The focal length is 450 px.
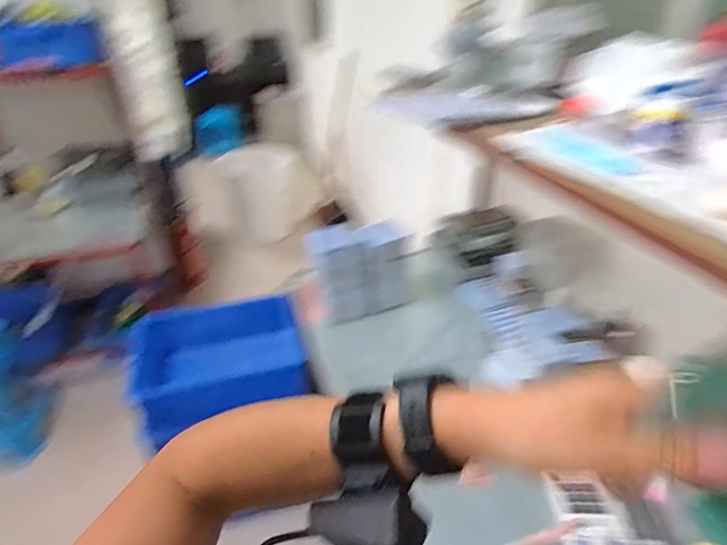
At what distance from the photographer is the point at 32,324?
7.639ft

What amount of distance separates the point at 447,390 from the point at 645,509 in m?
0.768

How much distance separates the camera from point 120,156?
2092 millimetres

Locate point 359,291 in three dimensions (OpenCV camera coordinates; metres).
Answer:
(-0.012, 0.053, 1.279)

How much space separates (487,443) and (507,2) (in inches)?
59.25

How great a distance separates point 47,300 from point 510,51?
239.3 centimetres

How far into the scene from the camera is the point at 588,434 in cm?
22.0

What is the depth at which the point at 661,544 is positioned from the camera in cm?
73.6

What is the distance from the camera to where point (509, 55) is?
107.2 centimetres

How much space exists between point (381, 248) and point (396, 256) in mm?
60

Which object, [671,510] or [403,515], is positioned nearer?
[403,515]

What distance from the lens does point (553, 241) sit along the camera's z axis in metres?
1.227

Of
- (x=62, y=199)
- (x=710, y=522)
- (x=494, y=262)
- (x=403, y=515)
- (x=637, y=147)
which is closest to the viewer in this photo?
(x=403, y=515)

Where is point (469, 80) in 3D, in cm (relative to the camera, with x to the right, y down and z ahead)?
(26.8, -48.6, 114.9)

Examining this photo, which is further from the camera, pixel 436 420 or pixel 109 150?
pixel 109 150

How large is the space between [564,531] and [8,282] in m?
2.408

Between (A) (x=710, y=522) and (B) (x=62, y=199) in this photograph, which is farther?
(B) (x=62, y=199)

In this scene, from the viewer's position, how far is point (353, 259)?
1.221 m

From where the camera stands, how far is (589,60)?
0.776 m

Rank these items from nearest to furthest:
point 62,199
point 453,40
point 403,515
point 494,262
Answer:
point 403,515, point 453,40, point 494,262, point 62,199

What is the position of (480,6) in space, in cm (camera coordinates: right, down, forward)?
(37.9, -86.1, 146.9)

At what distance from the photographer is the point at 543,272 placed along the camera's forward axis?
49.97 inches

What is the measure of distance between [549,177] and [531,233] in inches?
25.98
